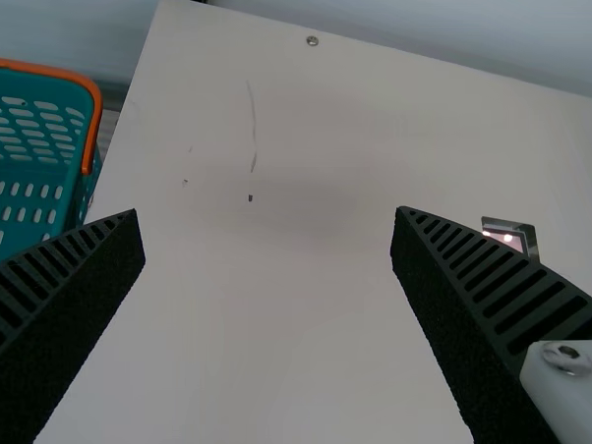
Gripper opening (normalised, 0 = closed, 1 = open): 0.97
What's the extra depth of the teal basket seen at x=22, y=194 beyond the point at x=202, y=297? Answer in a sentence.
The additional distance from the camera to the teal basket seen at x=22, y=194, beyond the point at x=202, y=297, is 8.4 inches.

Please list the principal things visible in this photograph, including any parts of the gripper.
Gripper fingers, basket, white surface, small shiny object

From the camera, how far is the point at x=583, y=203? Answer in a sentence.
Relative to the camera, the point at x=583, y=203 sits at a depth of 16.8 inches.

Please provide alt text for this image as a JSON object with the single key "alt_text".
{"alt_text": "Two black ridged gripper fingers above a white surface, with a teal and orange basket at the left"}

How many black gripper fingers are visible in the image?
Two black gripper fingers are visible.

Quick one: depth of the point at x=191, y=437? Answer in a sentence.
Measured from the camera, the point at x=191, y=437 is 10.5 inches away.

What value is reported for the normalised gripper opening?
The reported normalised gripper opening is 0.97.

